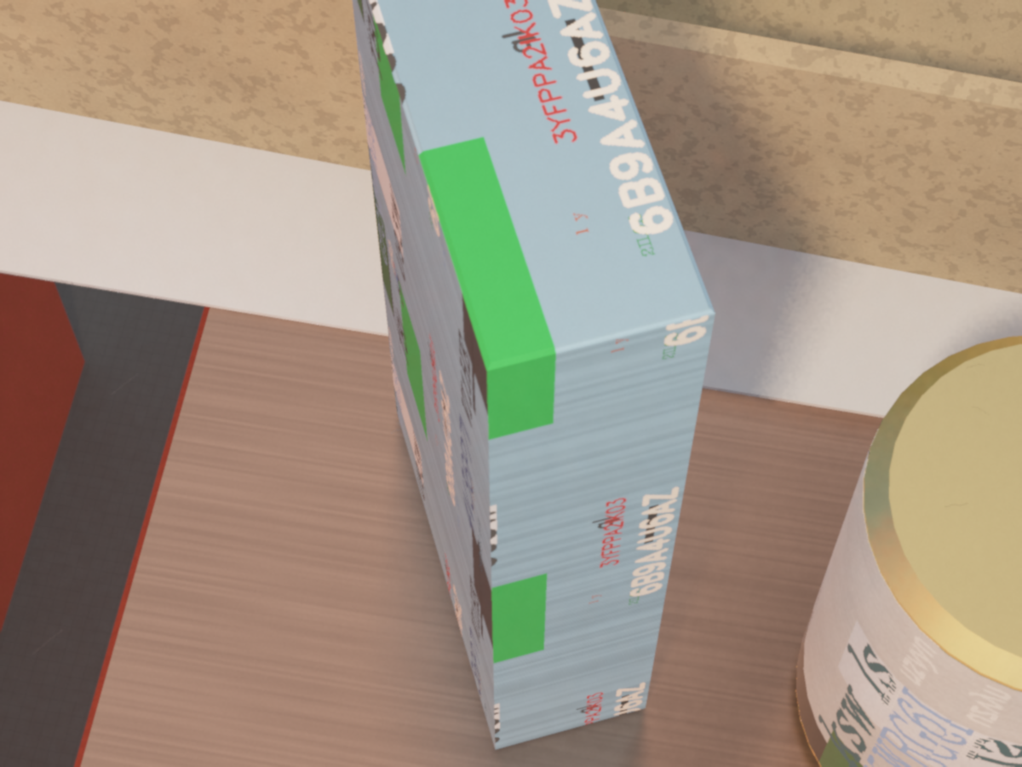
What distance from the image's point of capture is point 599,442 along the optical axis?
0.34 meters

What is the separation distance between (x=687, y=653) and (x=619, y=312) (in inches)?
7.32

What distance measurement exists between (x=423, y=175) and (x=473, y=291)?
0.02m

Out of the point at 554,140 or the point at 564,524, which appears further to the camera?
the point at 564,524

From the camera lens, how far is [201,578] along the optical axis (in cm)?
48.6

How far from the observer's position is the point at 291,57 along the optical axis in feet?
1.65

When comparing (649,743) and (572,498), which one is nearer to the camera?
(572,498)

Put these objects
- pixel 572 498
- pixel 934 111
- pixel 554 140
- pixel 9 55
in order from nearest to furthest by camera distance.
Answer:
1. pixel 554 140
2. pixel 572 498
3. pixel 934 111
4. pixel 9 55

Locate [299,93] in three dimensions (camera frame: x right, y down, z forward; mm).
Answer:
(-53, -73, 515)

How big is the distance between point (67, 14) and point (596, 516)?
0.728ft

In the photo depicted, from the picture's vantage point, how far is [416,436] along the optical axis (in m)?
0.47

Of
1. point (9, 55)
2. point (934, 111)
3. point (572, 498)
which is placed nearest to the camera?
point (572, 498)

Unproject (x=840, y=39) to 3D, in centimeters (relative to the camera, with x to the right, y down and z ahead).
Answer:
(8.9, -9.3, 55.5)

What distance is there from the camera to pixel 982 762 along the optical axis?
1.307ft

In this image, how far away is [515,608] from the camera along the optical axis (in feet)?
1.29

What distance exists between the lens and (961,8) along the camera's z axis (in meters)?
0.56

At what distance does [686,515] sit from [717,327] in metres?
0.05

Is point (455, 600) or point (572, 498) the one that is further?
point (455, 600)

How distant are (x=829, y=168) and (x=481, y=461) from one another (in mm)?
182

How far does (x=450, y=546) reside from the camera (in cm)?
44.9

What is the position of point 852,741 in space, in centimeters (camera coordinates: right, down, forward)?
(7.2, 7.5, 43.2)

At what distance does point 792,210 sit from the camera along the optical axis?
0.51 m
